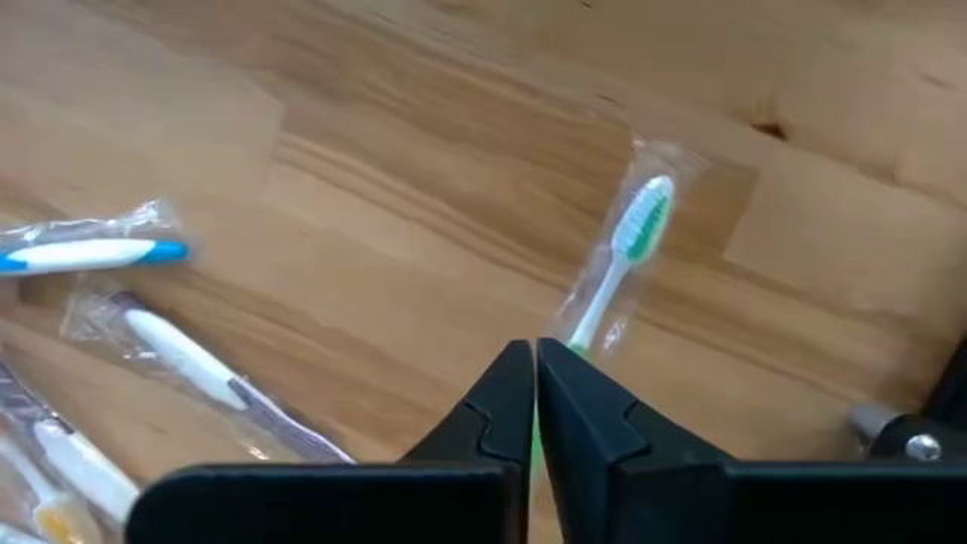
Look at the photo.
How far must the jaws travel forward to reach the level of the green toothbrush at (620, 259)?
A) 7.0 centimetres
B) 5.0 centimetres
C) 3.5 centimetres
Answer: A
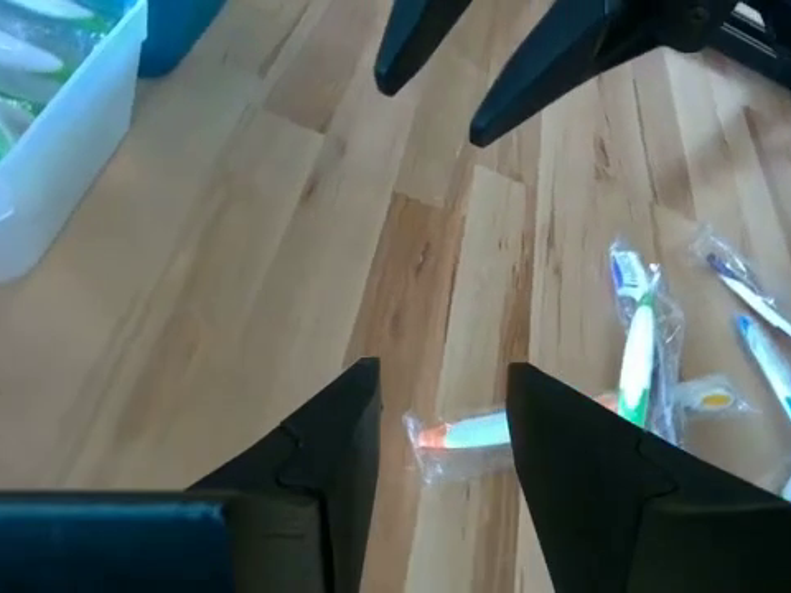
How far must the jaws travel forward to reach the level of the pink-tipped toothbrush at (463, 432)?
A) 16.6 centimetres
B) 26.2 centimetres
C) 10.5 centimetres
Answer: C
